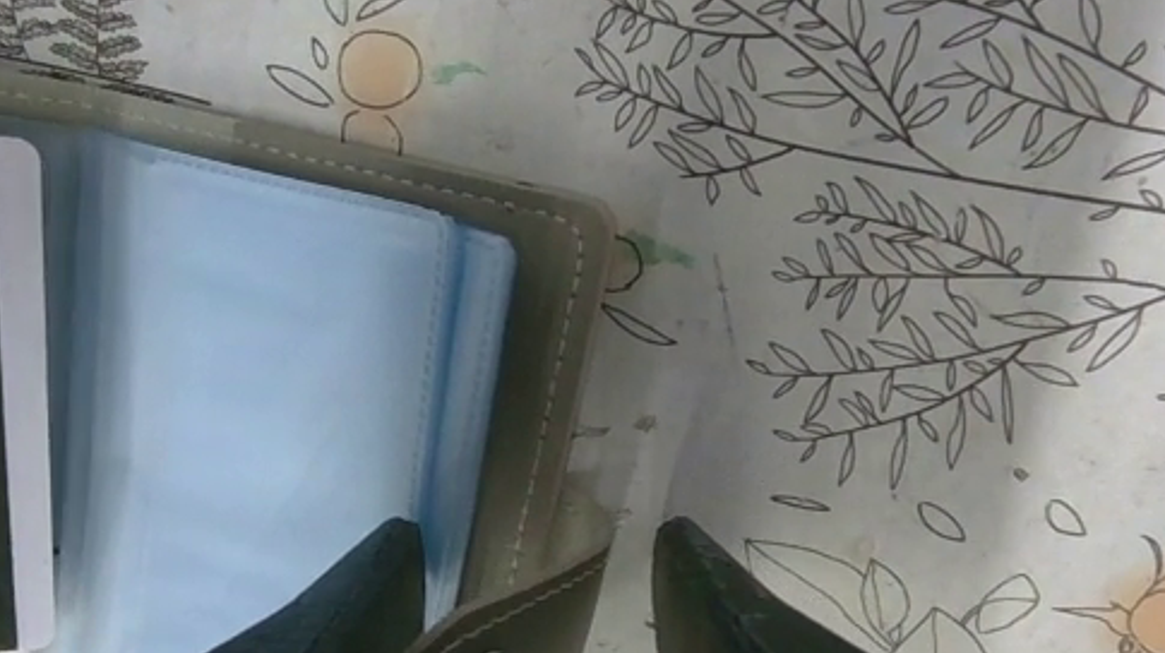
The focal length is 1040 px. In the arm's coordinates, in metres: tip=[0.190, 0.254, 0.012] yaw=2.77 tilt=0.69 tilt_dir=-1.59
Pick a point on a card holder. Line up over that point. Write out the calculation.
Card holder: at (544, 529)
Spot straight below the gripper: (537, 542)
Offset right in the picture ≈ -0.001 m
Offset up in the picture ≈ 0.000 m
Picture right, in the arm's axes = (cos(yaw), sin(yaw)) = (cos(2.77), sin(2.77)) = (-0.932, 0.363)
Picture up, in the arm's axes = (-sin(yaw), cos(yaw)) = (-0.363, -0.932)
Move = offset right · picture right + offset up · picture up = -0.001 · (-0.932, 0.363) + 0.000 · (-0.363, -0.932) = (0.001, 0.000) m
Target = tip + move = (0.190, 0.254) + (0.001, 0.000) = (0.191, 0.254) m
Distance to move = √(0.001² + 0.000²) = 0.001 m
Already lined up (within 0.02 m)? 0.001 < 0.02, so yes
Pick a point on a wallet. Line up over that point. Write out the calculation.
Wallet: at (140, 138)
Spot straight below the gripper: (537, 542)
Offset right in the picture ≈ -0.064 m
Offset up in the picture ≈ 0.058 m
Picture right, in the arm's axes = (cos(yaw), sin(yaw)) = (cos(2.77), sin(2.77)) = (-0.932, 0.363)
Picture up, in the arm's axes = (-sin(yaw), cos(yaw)) = (-0.363, -0.932)
Move = offset right · picture right + offset up · picture up = -0.064 · (-0.932, 0.363) + 0.058 · (-0.363, -0.932) = (0.039, -0.077) m
Target = tip + move = (0.190, 0.254) + (0.039, -0.077) = (0.229, 0.177) m
Distance to move = √(0.039² + (-0.077)²) = 0.086 m
Already lined up (within 0.02 m)? 0.086 ≥ 0.02, so no
